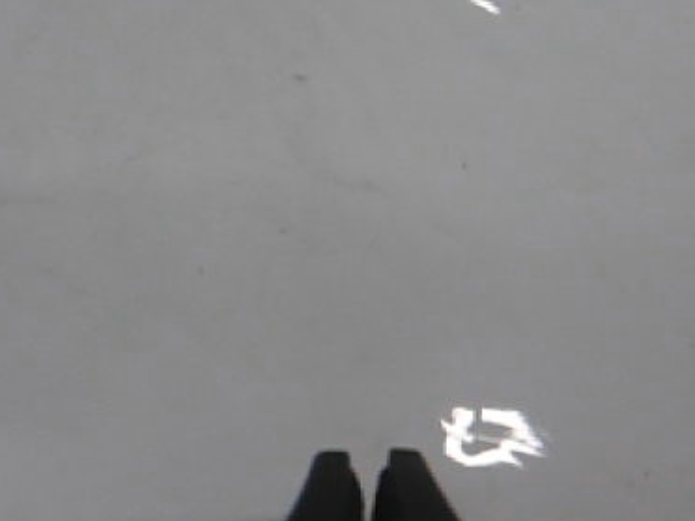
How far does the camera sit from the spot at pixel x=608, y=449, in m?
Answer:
0.143m.
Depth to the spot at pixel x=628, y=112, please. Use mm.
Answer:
It's roughly 148mm from the lens.
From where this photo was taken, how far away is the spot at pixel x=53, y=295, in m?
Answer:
Estimated at 0.149m.
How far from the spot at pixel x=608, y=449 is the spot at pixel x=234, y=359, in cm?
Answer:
I'd say 6.0cm.
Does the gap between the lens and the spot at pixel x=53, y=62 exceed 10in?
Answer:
no
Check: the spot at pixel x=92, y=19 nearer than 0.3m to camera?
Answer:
yes
